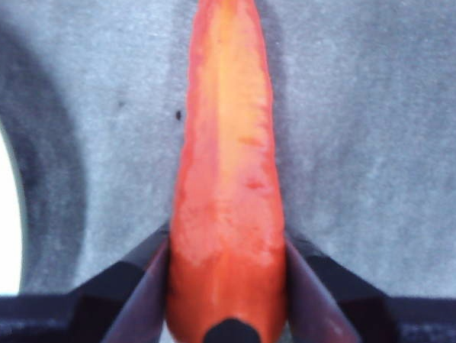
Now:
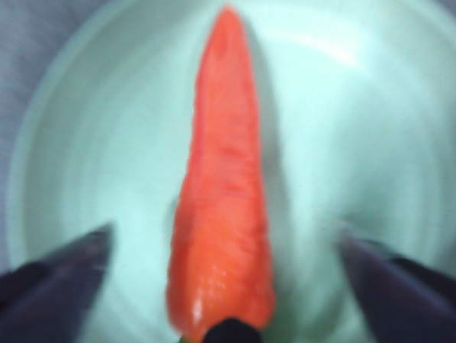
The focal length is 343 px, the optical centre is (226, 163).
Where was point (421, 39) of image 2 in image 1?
out of view
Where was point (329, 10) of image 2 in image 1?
out of view
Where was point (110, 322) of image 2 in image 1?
out of view
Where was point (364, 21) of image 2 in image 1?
out of view
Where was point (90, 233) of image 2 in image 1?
on the gripper
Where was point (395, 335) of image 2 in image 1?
on the gripper
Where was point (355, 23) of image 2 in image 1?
out of view
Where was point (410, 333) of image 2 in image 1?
on the gripper
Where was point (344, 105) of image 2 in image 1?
out of view
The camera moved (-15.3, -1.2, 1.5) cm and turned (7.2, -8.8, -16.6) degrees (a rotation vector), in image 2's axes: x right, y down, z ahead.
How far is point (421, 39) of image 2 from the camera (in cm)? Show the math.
Same point in image 1: out of view, so can't triangulate
Depth: about 13.4 cm
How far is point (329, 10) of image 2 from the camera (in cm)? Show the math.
Same point in image 1: out of view, so can't triangulate
Depth: about 15.0 cm
